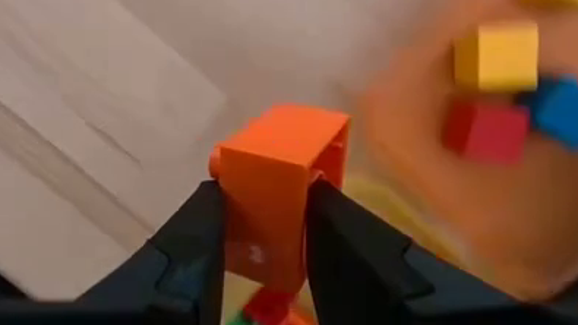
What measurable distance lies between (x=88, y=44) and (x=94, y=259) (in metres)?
0.138

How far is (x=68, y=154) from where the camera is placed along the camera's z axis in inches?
11.02

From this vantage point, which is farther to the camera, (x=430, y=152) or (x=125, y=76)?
(x=430, y=152)

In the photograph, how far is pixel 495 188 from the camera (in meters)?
0.308

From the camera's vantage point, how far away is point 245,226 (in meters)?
0.100

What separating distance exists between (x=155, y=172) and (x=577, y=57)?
25.6 centimetres

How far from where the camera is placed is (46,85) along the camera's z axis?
0.268 m

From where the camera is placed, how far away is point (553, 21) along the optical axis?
0.936 feet

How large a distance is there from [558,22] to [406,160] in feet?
0.378

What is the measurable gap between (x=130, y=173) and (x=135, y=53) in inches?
2.92

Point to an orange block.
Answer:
[278,176]

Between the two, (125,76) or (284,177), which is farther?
(125,76)

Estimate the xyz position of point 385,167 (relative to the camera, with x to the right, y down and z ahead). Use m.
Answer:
(0.057, 0.002, 0.299)

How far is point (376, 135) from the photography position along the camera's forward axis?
29.3 centimetres

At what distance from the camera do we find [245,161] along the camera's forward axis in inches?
3.74

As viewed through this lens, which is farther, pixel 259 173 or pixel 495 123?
pixel 495 123

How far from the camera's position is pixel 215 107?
281mm

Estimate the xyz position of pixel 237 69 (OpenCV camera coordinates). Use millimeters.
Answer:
(-31, -55, 277)
